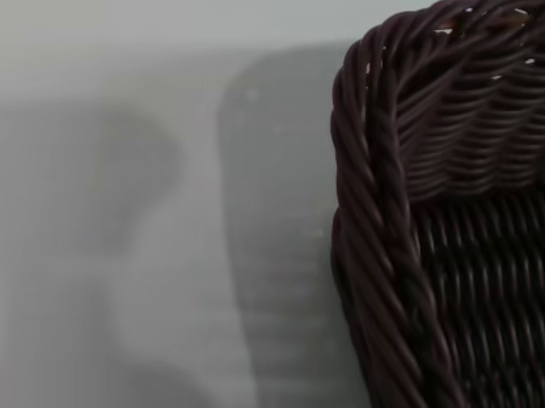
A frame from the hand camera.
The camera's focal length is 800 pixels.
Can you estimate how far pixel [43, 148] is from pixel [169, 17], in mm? About 73 millimeters, straight-line.
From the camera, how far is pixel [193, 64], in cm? About 29.7 centimeters.
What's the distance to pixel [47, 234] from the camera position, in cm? Depth: 25.8 centimeters.
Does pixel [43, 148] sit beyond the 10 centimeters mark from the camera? Yes
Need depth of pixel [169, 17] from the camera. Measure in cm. Roughly 30.1 centimeters.
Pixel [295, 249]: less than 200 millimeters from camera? No
